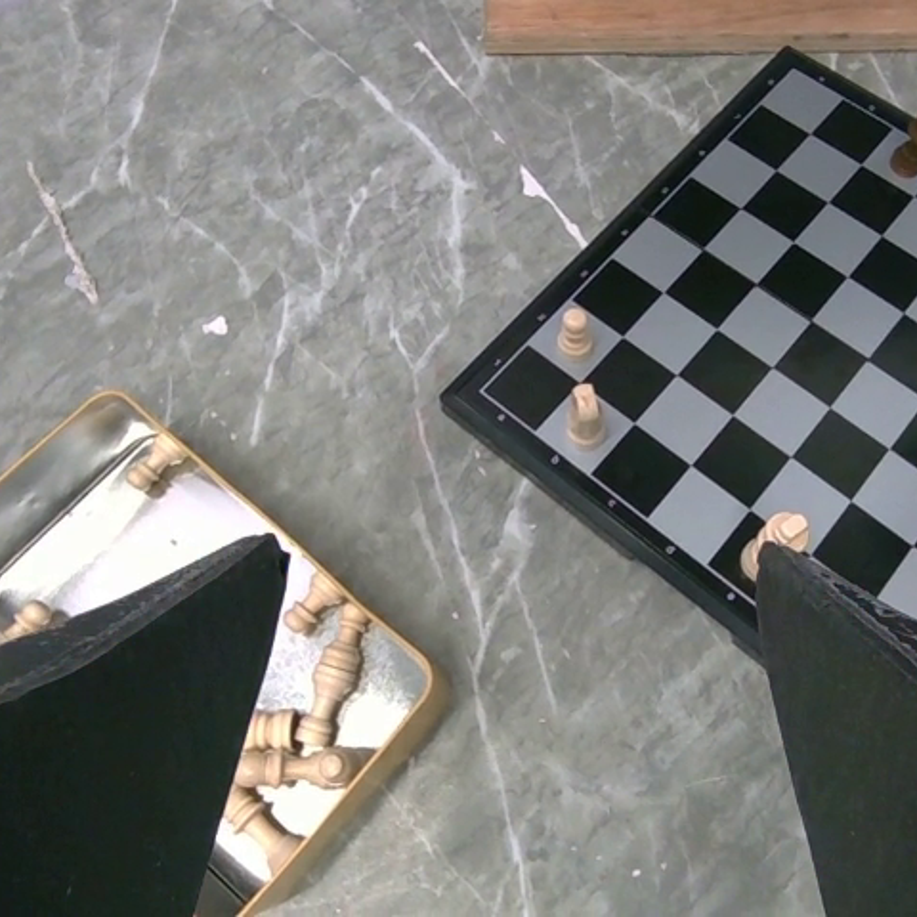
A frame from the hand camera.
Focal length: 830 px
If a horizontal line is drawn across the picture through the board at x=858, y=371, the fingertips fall below it.
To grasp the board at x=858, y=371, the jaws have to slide right.
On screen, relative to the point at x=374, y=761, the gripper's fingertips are higher.
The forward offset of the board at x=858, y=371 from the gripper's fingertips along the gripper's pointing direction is 19 centimetres.
